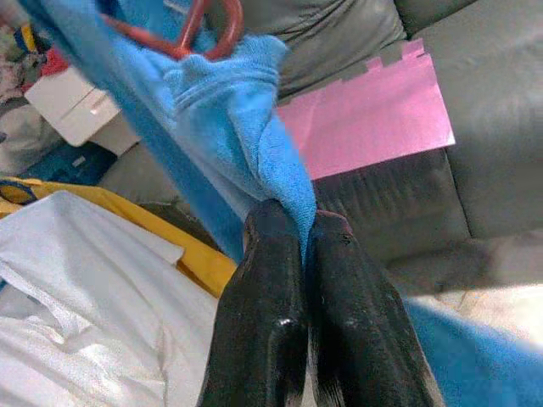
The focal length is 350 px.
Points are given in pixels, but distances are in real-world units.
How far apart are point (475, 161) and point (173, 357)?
28.59 inches

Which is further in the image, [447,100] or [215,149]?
[447,100]

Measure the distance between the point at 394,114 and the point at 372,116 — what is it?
0.057 meters

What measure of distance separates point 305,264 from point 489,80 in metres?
0.694

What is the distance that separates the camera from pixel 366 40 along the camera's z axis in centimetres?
101.9

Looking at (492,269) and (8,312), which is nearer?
(8,312)

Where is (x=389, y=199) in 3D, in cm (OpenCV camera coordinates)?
(24.3, -0.8, 70.0)

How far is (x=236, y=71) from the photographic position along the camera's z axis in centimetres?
9.6

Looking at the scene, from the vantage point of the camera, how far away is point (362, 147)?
692 millimetres

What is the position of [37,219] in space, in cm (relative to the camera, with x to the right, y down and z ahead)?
(-42.3, 2.8, 60.9)

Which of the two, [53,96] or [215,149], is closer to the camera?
[215,149]

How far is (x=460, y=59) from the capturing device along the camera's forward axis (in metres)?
0.725

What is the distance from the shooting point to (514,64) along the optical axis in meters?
0.592

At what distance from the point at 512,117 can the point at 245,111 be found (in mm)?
632

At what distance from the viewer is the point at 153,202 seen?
2.881 ft

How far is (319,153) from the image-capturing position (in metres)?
0.758

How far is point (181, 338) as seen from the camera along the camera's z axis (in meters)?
0.736
